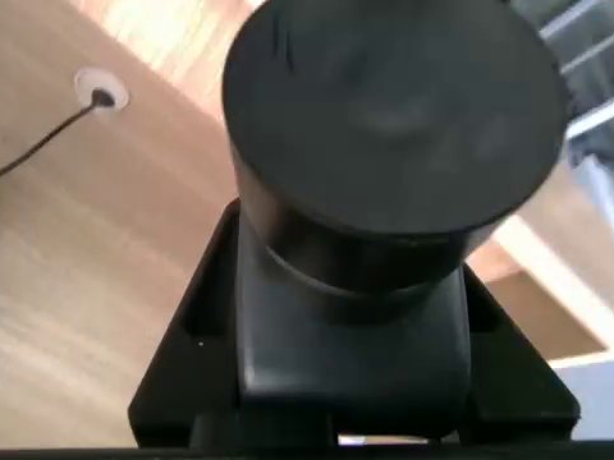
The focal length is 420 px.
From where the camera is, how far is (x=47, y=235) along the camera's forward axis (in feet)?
1.228

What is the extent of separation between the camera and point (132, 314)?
0.399 m

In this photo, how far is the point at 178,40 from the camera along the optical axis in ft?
1.522

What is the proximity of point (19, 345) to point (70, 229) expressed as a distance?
0.116 metres

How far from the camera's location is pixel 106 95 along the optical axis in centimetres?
48.4

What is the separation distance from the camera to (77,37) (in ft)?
1.615

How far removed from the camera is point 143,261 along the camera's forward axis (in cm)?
43.1

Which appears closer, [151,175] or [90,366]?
[90,366]

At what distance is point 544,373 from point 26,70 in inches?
20.74

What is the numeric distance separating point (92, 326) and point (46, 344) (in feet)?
0.131

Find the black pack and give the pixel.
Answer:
[389, 115]

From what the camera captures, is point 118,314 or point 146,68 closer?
point 118,314

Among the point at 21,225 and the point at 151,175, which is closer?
the point at 21,225

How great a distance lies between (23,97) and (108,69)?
4.71 inches

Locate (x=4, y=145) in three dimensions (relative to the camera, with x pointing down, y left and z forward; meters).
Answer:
(-0.081, 0.286, 0.380)

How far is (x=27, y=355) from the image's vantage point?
32.5 cm

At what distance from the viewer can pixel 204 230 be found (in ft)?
1.641

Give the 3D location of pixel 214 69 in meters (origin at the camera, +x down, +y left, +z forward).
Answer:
(-0.186, 0.107, 0.479)
